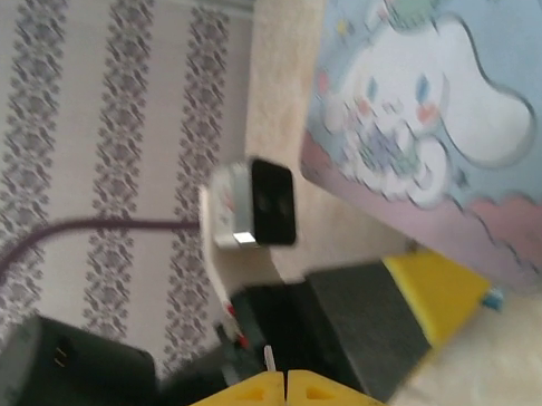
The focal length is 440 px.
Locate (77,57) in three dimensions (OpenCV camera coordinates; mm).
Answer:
(-318, -238, 741)

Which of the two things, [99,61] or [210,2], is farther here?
[210,2]

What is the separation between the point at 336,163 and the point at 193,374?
0.396 ft

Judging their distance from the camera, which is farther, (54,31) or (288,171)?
(54,31)

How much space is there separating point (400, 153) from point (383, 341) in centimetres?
6.8

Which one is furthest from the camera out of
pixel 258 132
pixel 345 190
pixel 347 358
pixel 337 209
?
pixel 258 132

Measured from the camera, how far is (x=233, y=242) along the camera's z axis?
196 mm

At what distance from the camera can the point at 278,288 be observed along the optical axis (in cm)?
17.9

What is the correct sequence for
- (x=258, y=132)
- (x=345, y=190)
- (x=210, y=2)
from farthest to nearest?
(x=210, y=2) > (x=258, y=132) > (x=345, y=190)

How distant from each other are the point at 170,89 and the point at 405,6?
0.675 meters

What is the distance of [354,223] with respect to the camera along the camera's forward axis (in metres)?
0.339

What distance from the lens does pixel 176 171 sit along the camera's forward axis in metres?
0.771

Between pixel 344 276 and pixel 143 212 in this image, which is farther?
pixel 143 212

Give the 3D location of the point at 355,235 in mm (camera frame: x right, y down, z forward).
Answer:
(65, 26, 335)

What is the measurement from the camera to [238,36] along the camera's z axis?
822 millimetres

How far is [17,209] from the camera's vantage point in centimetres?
69.5

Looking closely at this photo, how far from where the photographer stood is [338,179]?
0.199 meters

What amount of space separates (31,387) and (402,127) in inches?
6.55

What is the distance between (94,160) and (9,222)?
6.32 inches

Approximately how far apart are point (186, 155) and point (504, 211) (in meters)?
0.703

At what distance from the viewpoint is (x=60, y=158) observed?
72.1cm

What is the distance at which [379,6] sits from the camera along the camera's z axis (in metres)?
0.173

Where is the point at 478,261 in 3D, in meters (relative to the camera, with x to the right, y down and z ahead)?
(0.057, 0.016, 0.118)
